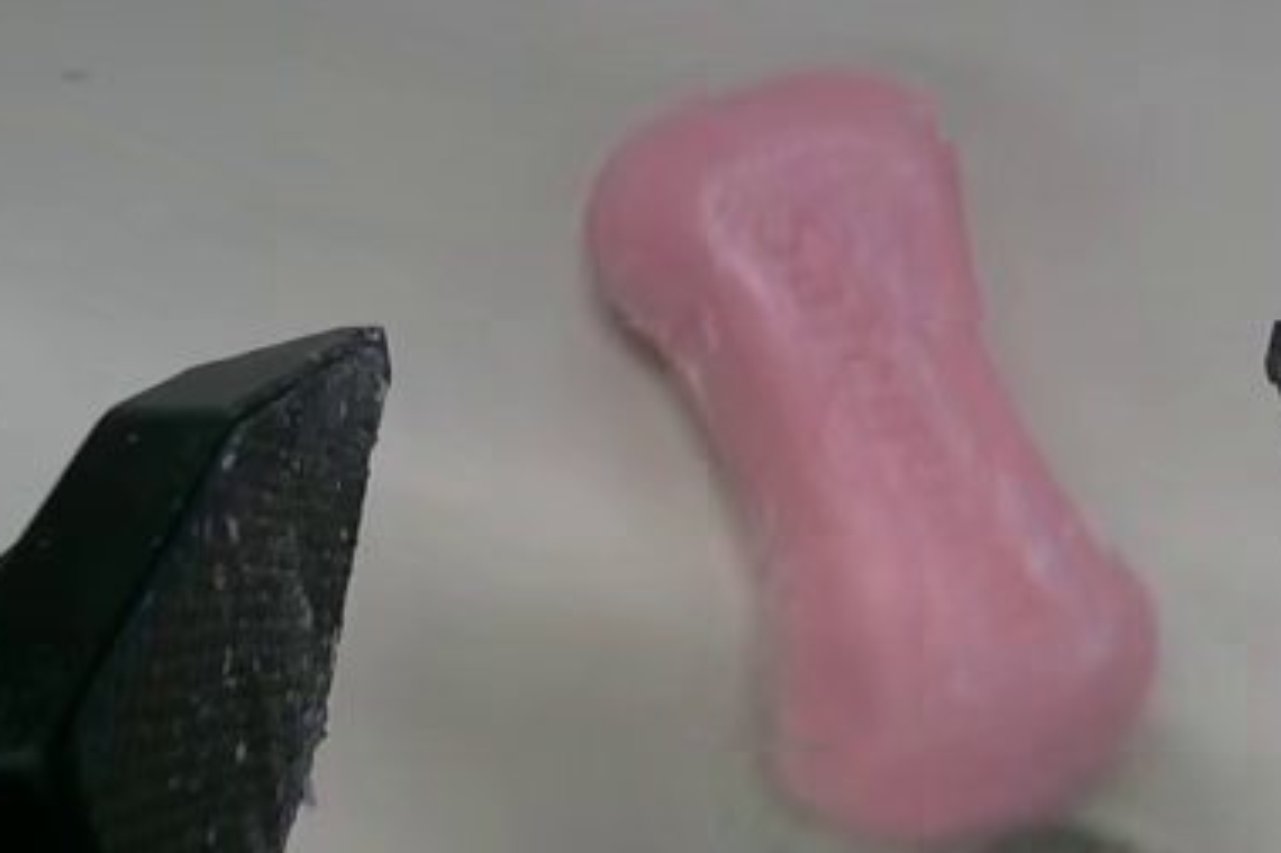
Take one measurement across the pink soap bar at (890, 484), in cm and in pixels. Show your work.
Actual span ~ 8.8 cm
Edge pixels: (749, 92), (1013, 825)
Span in pixels = sqrt((1013 - 749)**2 + (825 - 92)**2) = 779 px
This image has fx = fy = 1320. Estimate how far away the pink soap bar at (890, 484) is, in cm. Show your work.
Distance = focal length * actual span / span in pixels = 1320 * 8.8 / 779 = 14.9 cm
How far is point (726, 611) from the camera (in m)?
0.156
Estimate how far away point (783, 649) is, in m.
0.143
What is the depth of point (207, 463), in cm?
7.0
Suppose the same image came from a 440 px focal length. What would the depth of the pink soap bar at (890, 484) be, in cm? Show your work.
Distance = focal length * actual span / span in pixels = 440 * 8.8 / 779 = 5.0 cm
